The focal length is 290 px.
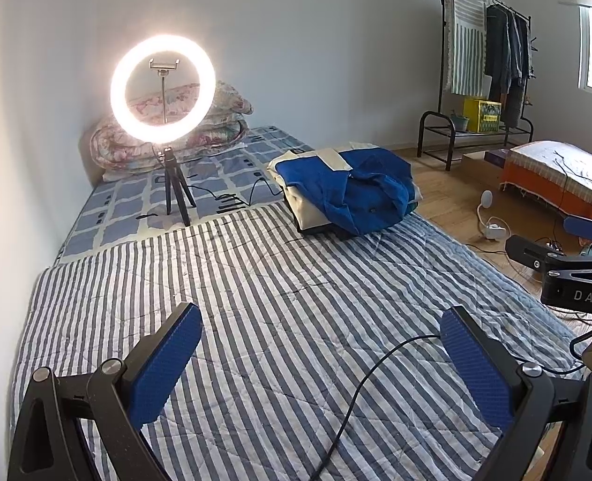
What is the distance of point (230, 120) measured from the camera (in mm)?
1161

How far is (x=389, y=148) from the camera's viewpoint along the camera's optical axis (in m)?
2.27

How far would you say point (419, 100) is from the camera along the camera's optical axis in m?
2.11

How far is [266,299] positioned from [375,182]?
1.182ft

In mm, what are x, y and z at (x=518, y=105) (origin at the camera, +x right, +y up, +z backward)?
(2073, 1258, -1908)

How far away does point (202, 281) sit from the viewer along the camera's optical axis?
53.5 cm

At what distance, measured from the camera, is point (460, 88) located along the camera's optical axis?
1801mm

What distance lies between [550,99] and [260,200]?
3.49 meters

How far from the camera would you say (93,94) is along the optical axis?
1181mm

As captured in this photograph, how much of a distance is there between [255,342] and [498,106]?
277.2cm

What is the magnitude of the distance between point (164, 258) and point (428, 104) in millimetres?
2465

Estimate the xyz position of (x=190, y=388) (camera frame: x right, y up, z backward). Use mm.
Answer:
(-149, -206, -346)

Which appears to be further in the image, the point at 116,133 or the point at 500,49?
the point at 500,49

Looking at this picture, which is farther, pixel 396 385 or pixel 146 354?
pixel 396 385

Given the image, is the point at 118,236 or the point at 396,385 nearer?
the point at 396,385

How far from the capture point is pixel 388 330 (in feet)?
1.37

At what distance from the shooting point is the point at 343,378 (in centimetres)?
35.9

